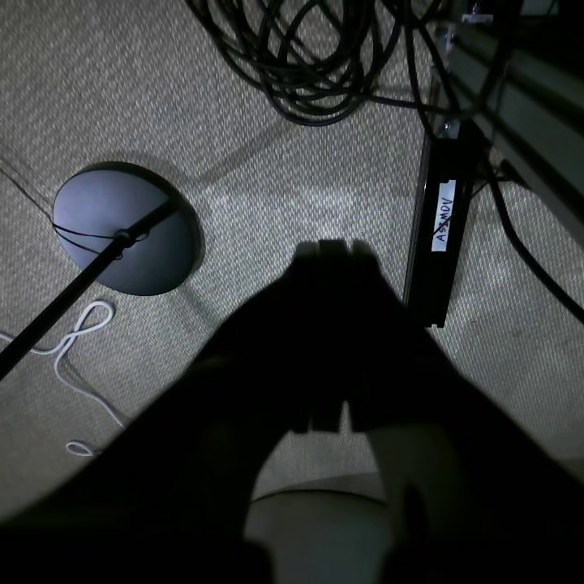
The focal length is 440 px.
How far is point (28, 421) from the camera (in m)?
1.08
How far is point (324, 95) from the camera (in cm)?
62.4
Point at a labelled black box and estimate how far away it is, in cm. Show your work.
Pixel: (442, 219)
Edge pixels: (414, 220), (463, 230)
Apparent size = sqrt((463 - 414)**2 + (230 - 220)**2) = 50 px
Actual size ~ 8.0 cm
Distance from the camera = focal length * actual size / apparent size = 440 * 8.0 / 50 = 70.4 cm
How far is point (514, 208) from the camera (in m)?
0.68
